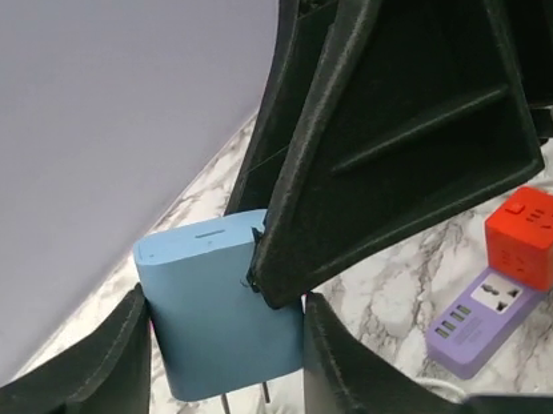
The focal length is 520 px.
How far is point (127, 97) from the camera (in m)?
0.689
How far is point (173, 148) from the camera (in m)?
0.773
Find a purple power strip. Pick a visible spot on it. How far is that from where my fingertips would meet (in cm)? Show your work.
Where the fingertips would meet: at (231, 305), depth ≈ 14.9 cm
Purple power strip: at (495, 305), depth ≈ 47.4 cm
Forward = object depth - fingertip depth = 47.4 - 14.9 = 32.5 cm
Right of the fingertips ≈ 22.6 cm
Down from the fingertips ≈ 4.2 cm
Straight-line distance = √(forward² + right² + down²) = √(32.5² + 22.6² + 4.2²) = 39.8 cm
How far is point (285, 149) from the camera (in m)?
0.161
